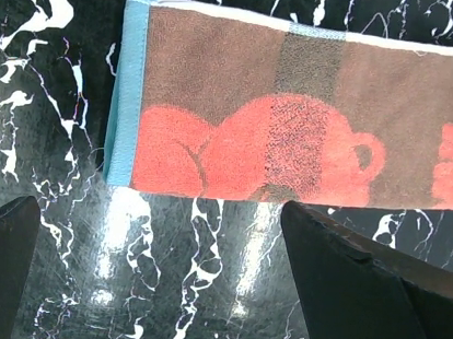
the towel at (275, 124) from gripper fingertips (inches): 7.0
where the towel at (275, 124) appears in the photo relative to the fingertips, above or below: above
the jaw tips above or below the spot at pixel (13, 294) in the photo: above
